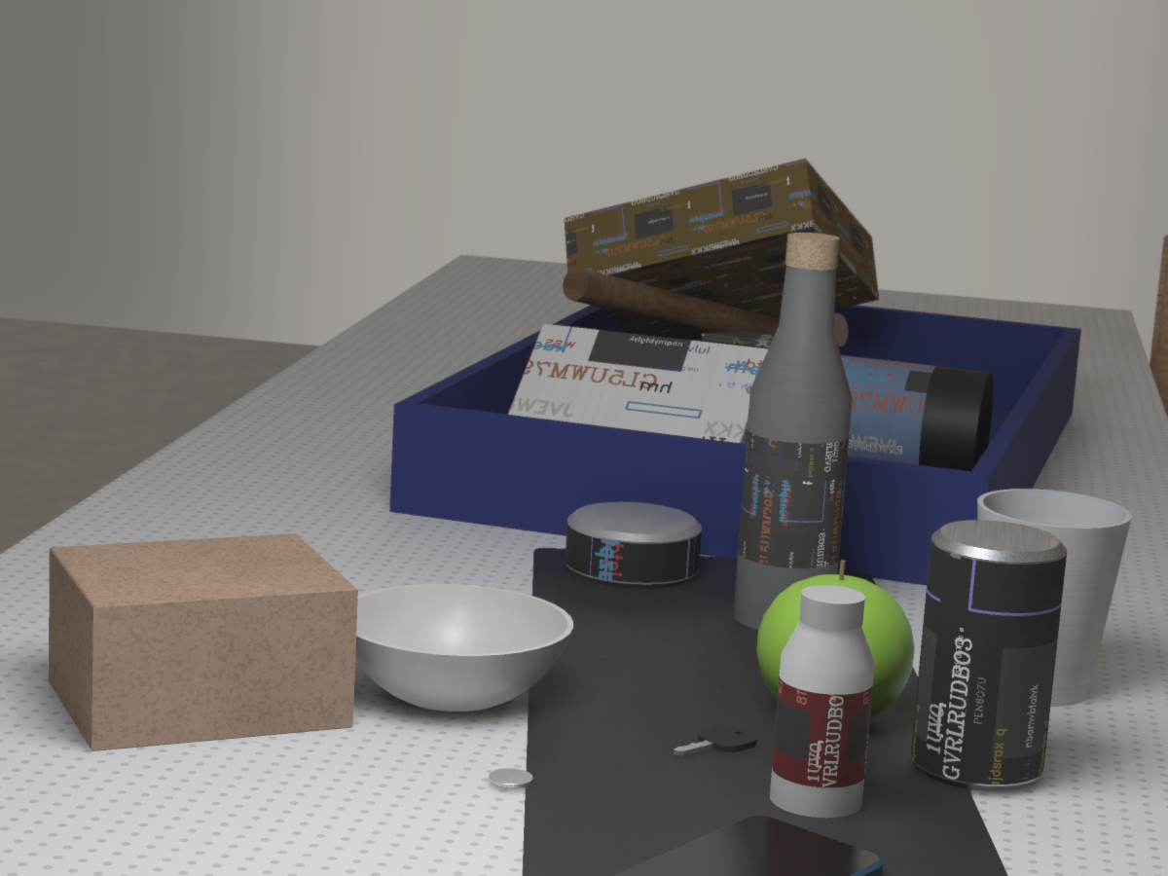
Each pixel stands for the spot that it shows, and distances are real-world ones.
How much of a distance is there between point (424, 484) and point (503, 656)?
42.4cm

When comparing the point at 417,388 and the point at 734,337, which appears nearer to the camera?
the point at 734,337

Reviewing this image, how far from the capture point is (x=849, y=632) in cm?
111.6

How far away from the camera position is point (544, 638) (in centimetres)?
128.5

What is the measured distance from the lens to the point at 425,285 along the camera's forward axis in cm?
253.4

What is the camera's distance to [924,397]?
173.9 centimetres

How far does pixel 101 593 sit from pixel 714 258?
2.583ft

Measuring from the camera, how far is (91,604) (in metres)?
1.15

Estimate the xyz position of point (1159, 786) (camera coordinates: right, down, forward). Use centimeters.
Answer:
(28.8, 17.5, 119.7)

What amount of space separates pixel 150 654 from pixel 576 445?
477mm

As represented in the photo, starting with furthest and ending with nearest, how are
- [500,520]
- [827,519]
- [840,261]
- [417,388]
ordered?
[417,388]
[840,261]
[500,520]
[827,519]

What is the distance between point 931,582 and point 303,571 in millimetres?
317

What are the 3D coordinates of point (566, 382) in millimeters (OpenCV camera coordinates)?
(-12, -39, 1666)

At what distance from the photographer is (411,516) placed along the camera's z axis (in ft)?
5.31

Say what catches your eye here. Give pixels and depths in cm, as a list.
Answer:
- bottle (823, 707): 111.4 cm
- box (200, 639): 116.9 cm

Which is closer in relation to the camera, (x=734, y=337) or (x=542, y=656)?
(x=542, y=656)

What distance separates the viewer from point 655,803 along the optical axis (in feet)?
3.71

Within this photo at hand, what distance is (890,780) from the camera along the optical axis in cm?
118.0
